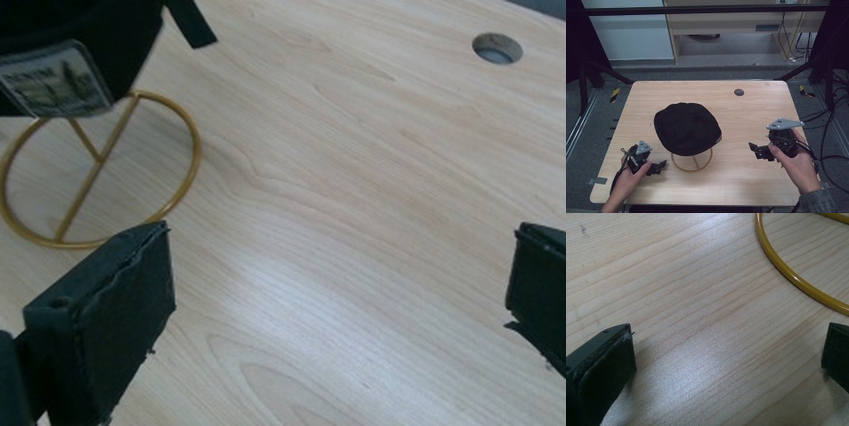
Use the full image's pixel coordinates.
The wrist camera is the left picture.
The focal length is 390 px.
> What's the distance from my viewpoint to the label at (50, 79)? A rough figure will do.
0.16 m
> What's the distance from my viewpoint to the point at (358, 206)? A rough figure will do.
0.29 m
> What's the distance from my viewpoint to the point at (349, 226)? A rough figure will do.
0.28 m
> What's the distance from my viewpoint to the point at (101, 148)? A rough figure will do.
0.33 m
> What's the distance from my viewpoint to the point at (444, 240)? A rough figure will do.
0.27 m
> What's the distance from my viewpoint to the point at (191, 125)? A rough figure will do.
0.33 m
